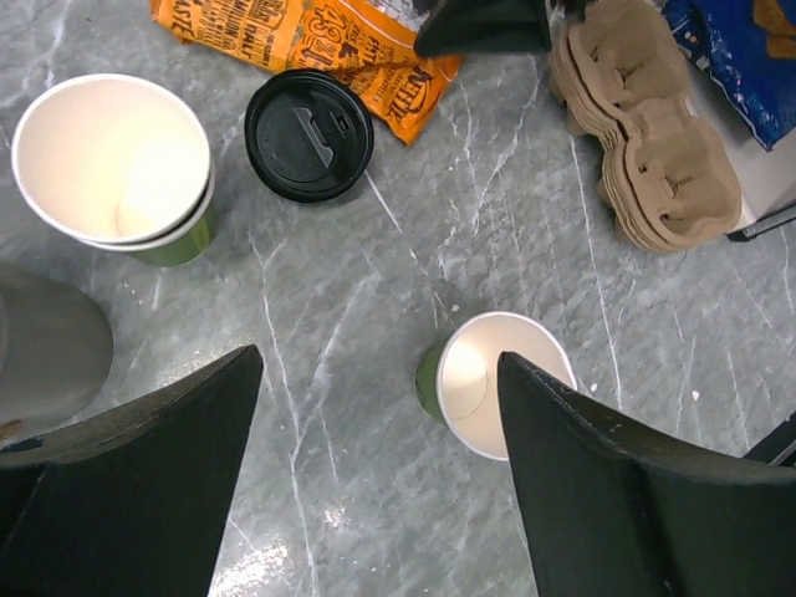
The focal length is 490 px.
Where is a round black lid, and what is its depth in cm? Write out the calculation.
Position in the image: (307, 131)
Edge pixels: (260, 89), (354, 183)
Size in pixels = √((354 − 260)² + (183 − 89)²) = 133 px
Actual size ≈ 9.3 cm
Depth = focal length × actual size / size in pixels = 490 × 9.3 / 133 = 34.3 cm
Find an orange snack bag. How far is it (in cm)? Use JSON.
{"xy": [346, 37], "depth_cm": 37.2}
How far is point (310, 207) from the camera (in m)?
0.389
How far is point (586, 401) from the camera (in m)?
0.102
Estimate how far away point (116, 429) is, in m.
0.083
